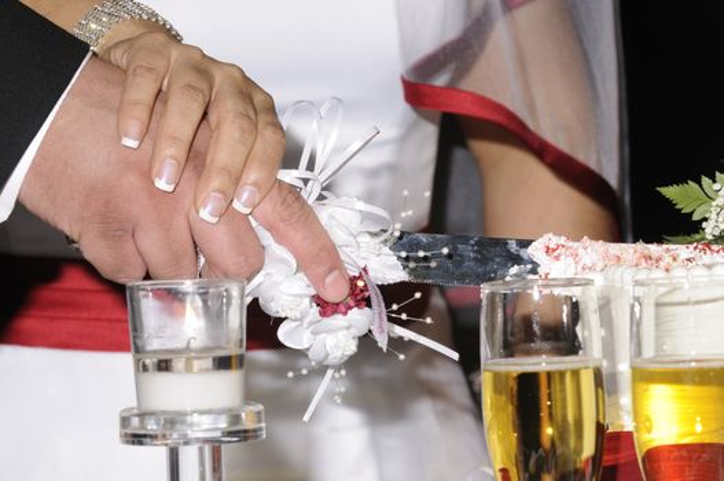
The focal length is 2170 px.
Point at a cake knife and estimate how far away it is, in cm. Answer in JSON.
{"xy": [462, 259], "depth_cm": 119.6}
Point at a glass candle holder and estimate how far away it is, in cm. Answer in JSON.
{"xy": [187, 344], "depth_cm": 103.8}
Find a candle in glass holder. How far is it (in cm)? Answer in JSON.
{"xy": [188, 381], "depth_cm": 103.4}
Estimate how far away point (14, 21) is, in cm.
124.1
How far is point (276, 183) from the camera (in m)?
1.22
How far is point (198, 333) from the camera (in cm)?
103.6
